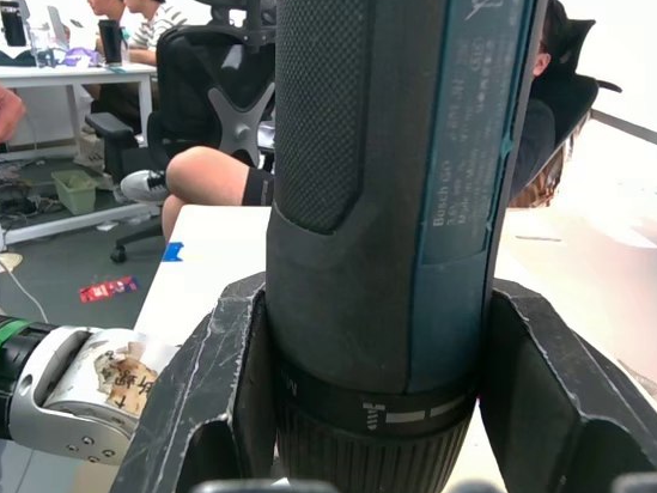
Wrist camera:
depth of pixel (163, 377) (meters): 0.064
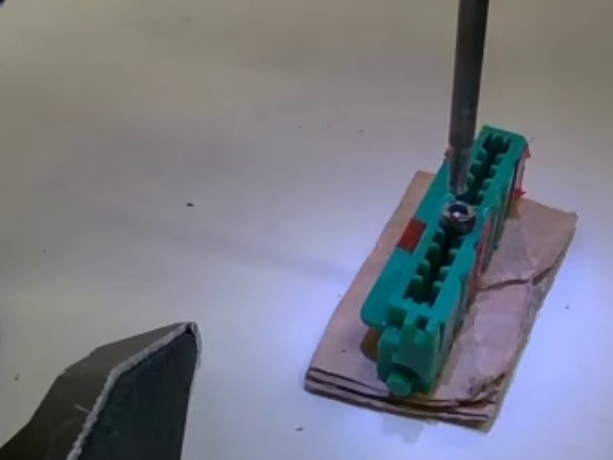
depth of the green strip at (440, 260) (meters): 0.103
